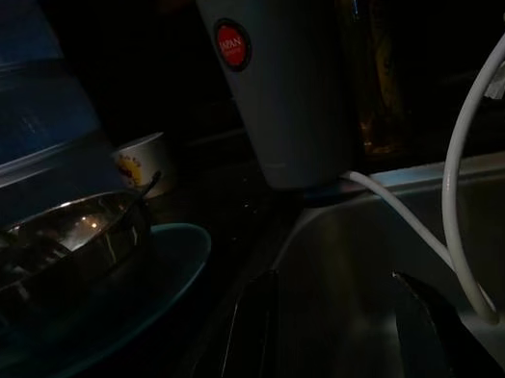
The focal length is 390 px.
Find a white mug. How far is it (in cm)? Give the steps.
Location: (143, 160)
Endpoints: (125, 176), (172, 158)
Span in pixels = sqrt((172 - 125)^2 + (176 - 158)^2) = 50 px
Actual span ≈ 7.3 cm
Distance from the camera = focal length * actual span / span in pixels = 390 * 7.3 / 50 = 56.9 cm
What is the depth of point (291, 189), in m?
0.442
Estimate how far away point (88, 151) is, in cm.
55.2
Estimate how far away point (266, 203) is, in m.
0.431
